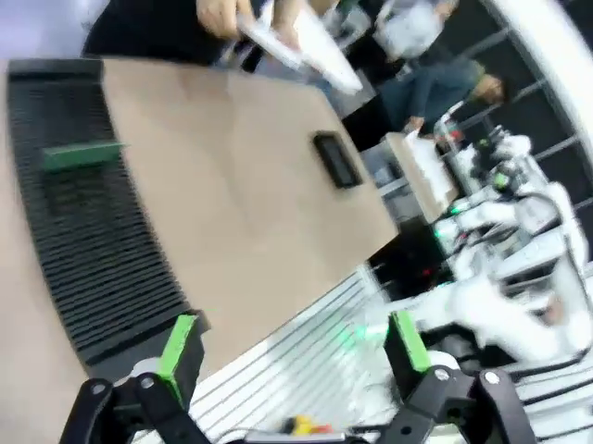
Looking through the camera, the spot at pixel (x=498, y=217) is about 67.3 in away.
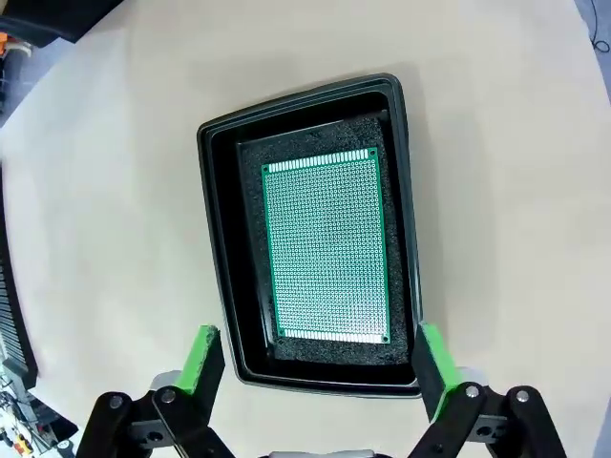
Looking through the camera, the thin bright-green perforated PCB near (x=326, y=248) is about 8.9 in away.
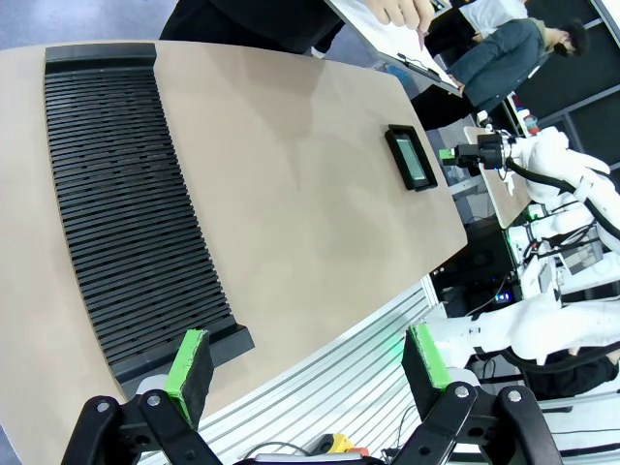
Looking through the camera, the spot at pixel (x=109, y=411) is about 3.4 in away.
